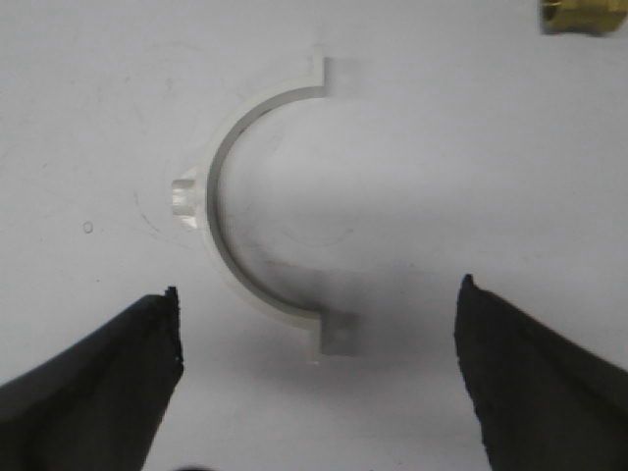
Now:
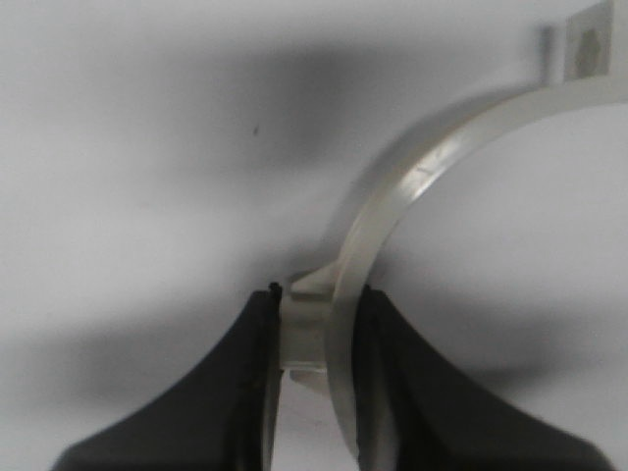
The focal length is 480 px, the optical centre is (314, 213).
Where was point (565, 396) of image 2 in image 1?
out of view
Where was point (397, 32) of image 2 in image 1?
out of view
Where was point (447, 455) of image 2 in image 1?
on the gripper
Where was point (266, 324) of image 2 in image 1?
on the gripper
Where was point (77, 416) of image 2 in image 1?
out of view
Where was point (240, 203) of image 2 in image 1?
out of view
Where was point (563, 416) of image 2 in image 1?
out of view
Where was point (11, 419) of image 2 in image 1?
out of view
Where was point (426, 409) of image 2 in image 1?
on the gripper
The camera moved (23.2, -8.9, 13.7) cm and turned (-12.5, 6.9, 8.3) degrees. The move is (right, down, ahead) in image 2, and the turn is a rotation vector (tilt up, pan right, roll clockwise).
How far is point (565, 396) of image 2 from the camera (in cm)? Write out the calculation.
Match in image 1: out of view, so can't triangulate
Depth by eye: about 15.0 cm
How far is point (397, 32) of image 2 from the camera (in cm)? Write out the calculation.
Match in image 1: out of view, so can't triangulate
Depth by eye: about 12.6 cm
